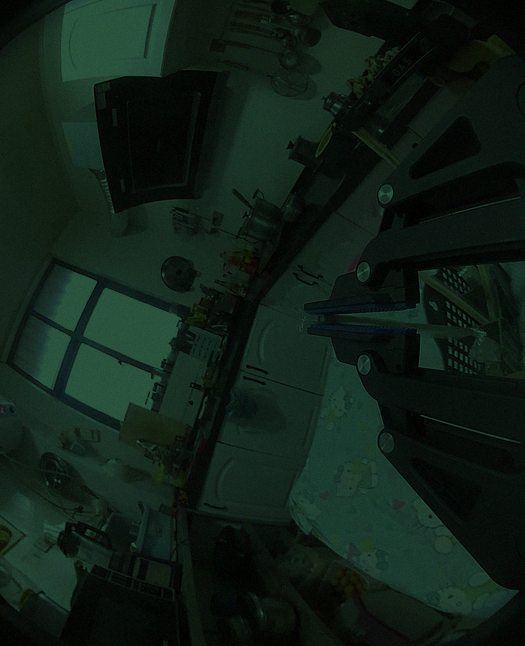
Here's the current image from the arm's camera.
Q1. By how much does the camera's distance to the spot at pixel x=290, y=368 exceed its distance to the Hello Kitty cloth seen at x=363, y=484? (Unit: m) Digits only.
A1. 1.04

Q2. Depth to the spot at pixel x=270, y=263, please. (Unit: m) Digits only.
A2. 1.20

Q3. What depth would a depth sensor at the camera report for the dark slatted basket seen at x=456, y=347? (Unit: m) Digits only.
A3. 0.22

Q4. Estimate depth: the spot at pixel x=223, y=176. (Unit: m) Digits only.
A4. 1.30

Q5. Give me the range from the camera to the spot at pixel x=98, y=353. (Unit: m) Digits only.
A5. 1.72

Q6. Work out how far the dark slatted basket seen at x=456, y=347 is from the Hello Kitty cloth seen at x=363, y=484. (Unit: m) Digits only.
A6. 0.31

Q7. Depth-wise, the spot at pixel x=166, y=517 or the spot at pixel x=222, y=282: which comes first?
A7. spot at pixel x=166, y=517

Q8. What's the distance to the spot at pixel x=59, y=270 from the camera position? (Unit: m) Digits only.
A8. 1.78

